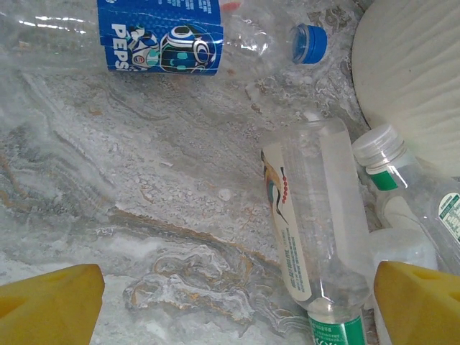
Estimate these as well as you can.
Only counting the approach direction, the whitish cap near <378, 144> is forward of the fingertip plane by 16.1 cm.
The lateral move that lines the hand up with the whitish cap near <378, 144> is 12.2 cm to the right.
